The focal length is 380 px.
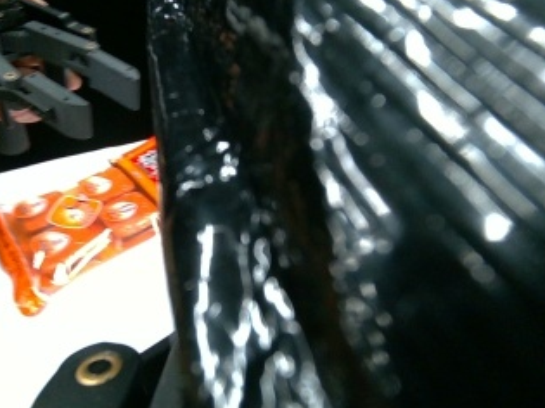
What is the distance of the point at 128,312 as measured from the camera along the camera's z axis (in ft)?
1.147

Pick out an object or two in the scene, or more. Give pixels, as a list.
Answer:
- bag (398, 211)

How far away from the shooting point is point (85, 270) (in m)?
0.383

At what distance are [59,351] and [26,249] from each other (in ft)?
0.417

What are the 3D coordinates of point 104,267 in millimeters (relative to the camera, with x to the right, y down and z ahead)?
(-179, 67, 388)

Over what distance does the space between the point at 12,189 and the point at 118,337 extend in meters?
0.296

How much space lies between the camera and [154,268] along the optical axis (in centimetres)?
39.0

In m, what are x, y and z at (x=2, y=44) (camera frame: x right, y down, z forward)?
(-0.175, -0.104, 0.230)

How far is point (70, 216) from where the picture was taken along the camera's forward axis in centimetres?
41.1

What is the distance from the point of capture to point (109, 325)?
1.108 feet

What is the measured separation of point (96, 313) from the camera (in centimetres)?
34.7

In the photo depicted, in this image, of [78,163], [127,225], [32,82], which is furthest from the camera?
[78,163]

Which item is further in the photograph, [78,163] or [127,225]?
[78,163]

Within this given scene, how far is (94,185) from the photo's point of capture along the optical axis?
457mm

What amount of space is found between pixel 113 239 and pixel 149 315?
10.3 cm

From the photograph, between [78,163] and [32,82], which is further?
[78,163]

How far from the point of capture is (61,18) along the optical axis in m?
0.244

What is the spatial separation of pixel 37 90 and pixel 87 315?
231 mm
